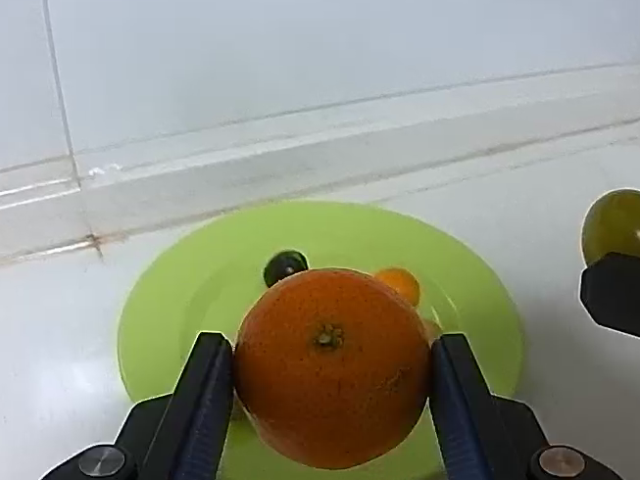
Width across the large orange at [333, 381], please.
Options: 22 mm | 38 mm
38 mm
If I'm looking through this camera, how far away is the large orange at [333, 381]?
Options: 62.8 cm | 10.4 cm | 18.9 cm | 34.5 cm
10.4 cm
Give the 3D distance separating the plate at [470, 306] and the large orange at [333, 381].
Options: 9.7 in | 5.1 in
9.7 in
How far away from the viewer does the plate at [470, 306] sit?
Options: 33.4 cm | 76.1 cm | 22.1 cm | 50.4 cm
33.4 cm
